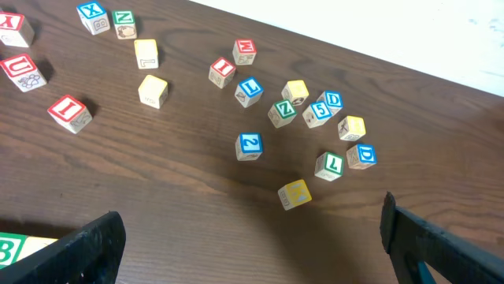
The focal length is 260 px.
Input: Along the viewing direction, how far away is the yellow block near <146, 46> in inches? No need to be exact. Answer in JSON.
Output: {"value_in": 15}
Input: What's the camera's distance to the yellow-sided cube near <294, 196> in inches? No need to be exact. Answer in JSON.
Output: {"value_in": 13}
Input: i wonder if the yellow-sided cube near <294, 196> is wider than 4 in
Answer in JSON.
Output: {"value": false}
